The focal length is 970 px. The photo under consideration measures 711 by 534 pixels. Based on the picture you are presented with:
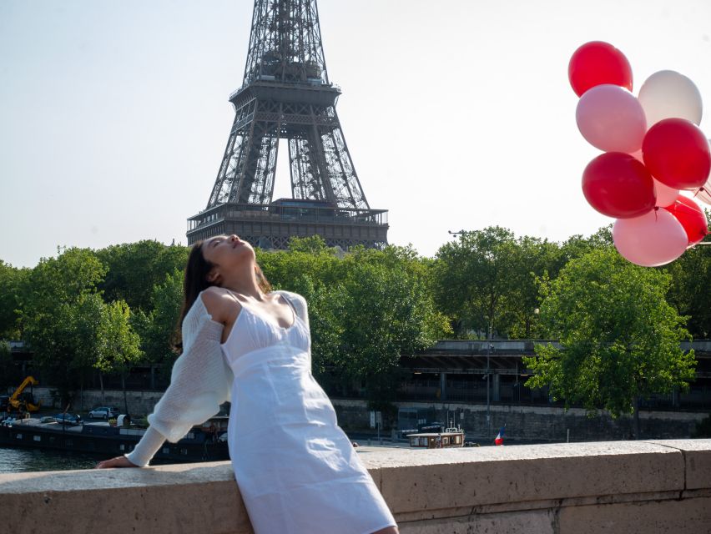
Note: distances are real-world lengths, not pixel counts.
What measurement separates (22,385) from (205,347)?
218 feet

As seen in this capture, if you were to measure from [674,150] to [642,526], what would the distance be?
103 inches

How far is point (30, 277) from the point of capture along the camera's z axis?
233ft

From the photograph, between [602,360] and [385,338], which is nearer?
[602,360]

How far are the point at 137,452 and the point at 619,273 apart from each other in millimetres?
36939

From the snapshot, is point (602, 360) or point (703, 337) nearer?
point (602, 360)

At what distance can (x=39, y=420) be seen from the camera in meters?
55.4

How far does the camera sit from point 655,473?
5.82 m

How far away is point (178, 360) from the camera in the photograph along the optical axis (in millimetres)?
4371

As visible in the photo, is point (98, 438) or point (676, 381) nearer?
point (676, 381)

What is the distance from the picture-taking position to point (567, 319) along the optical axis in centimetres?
3931

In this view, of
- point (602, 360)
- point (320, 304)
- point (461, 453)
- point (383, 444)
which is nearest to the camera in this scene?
point (461, 453)

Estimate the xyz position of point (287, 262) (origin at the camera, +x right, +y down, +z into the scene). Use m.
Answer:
(-4.84, -0.33, 68.94)

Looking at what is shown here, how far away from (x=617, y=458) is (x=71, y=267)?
219 ft

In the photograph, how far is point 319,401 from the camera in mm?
4223

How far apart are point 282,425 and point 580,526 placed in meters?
2.39

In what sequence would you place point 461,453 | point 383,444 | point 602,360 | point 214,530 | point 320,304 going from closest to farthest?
point 214,530 → point 461,453 → point 602,360 → point 383,444 → point 320,304

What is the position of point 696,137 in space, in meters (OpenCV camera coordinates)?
(2.39, -0.91, 6.79)

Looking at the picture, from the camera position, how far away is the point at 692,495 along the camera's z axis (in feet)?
19.6

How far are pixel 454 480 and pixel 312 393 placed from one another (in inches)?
49.9

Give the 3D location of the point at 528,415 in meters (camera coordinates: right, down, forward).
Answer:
(8.48, 7.29, 47.44)

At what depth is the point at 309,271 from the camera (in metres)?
69.2

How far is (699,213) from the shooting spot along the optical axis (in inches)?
322
